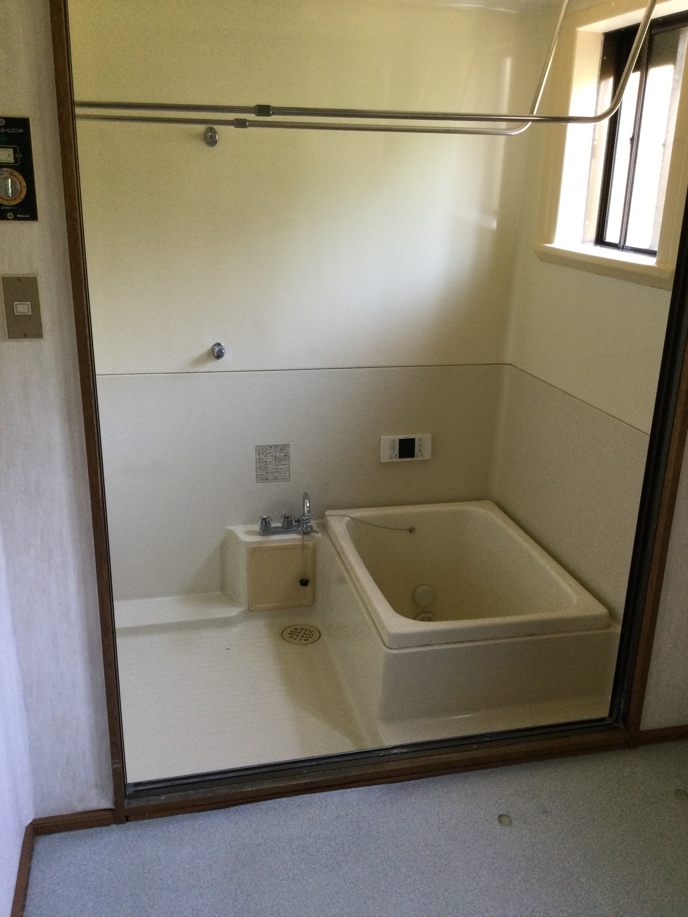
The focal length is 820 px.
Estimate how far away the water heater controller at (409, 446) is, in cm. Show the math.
Endpoints: (380, 449), (431, 446)
Actual size: about 19.4 cm
Size in pixels = sqrt((431 - 380)^2 + (449 - 446)^2) = 51 px
Distance from the camera = focal length * actual size / size in pixels = 820 * 19.4 / 51 = 311.9 cm
